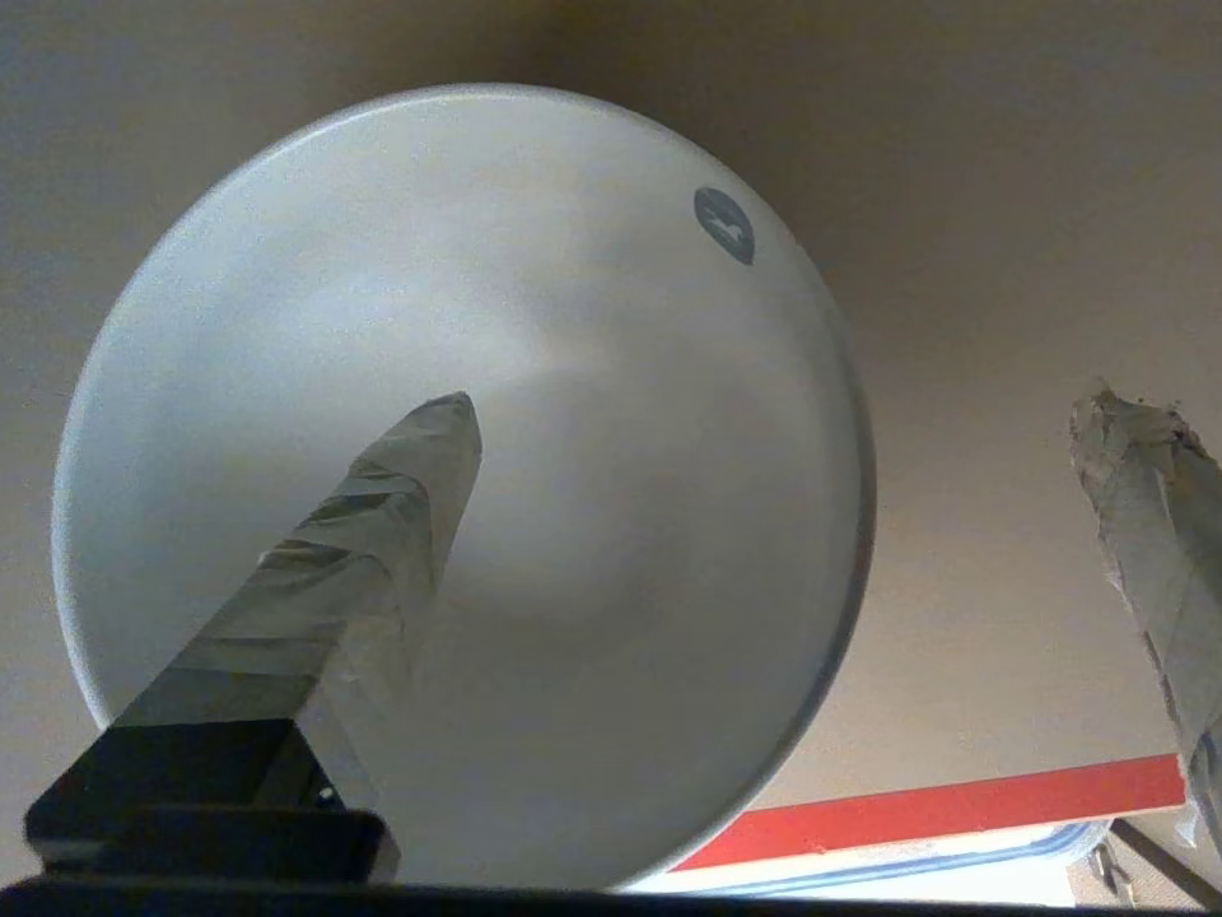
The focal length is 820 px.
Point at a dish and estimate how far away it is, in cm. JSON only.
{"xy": [614, 511], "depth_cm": 16.1}
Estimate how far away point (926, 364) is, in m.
0.177
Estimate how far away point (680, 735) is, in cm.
12.8
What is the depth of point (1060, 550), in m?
0.168
